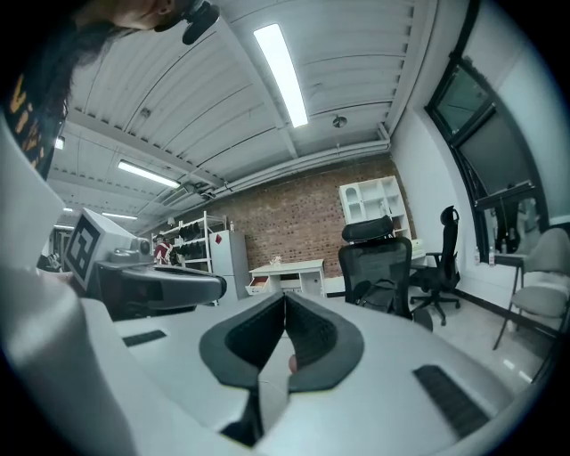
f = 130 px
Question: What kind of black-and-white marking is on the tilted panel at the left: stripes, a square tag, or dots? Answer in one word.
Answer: Tag

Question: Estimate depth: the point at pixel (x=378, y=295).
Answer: 0.63 metres.

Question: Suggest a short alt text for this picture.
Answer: Gripper's fisheye view of an office

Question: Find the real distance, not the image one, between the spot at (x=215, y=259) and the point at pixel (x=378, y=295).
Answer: 2.51 metres.

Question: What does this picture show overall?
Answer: A fisheye view past a gripper's dark jaws into a room with office chairs, white furniture, a window and bright ceiling lights.

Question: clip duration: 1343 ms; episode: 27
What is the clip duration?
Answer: 1343 ms

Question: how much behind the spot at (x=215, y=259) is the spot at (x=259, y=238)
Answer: 0.43 metres.

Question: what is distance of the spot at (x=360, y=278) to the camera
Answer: 0.84 metres.

